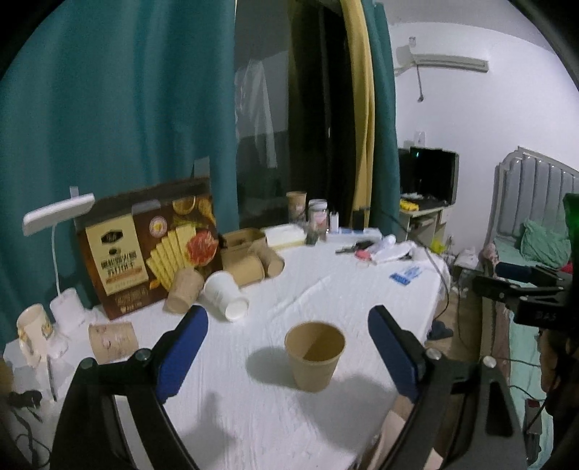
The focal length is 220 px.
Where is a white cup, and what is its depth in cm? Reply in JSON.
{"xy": [222, 291], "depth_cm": 40.0}
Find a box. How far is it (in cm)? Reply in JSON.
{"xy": [137, 237], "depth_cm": 38.6}
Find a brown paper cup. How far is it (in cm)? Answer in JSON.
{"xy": [314, 345], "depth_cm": 28.8}
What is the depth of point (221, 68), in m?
0.421
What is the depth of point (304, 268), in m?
0.581
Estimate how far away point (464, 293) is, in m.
1.498
